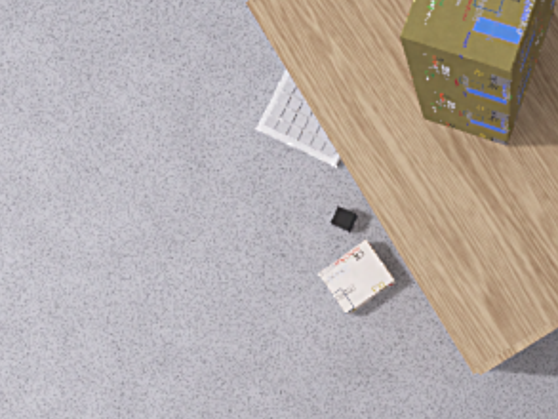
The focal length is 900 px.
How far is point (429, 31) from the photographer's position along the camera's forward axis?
0.488 m

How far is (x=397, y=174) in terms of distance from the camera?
0.650 m

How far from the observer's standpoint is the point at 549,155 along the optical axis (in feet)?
2.055

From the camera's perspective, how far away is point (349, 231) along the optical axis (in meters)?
1.267

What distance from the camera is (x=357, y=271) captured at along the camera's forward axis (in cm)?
123.4

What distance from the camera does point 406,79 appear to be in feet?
2.167

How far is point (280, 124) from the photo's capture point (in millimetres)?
1309

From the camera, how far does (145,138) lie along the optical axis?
53.99 inches

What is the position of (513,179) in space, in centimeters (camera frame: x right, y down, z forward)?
(16.7, -2.2, 63.0)

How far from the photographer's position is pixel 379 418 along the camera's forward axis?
122.2 cm
